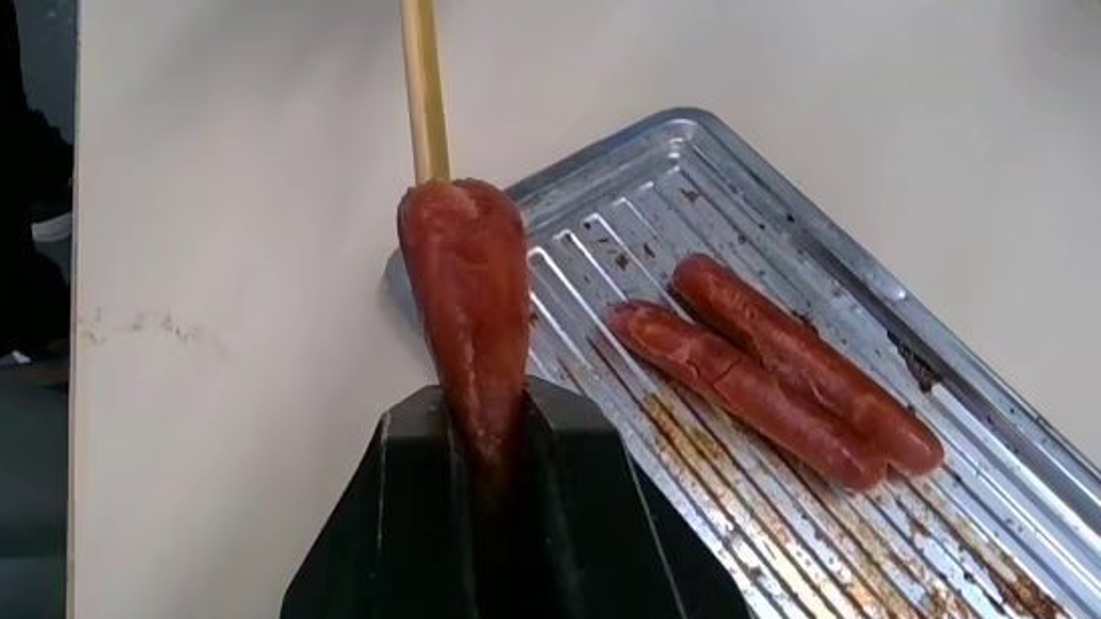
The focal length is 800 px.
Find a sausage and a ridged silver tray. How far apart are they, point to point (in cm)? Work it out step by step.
Sausage: at (767, 333), depth ≈ 23.9 cm
Ridged silver tray: at (928, 609), depth ≈ 21.8 cm
Offset across the image ≈ 8.5 cm
Depth offset = 23.9 - 21.8 = 2.1 cm
Distance = sqrt(offset across the image^2 + depth offset^2) = sqrt(8.5^2 + 2.1^2) = 8.8 cm
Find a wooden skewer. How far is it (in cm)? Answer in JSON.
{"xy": [418, 11], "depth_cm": 11.9}
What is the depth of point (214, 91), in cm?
30.8
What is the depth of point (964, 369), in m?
0.244
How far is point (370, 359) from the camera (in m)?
0.262
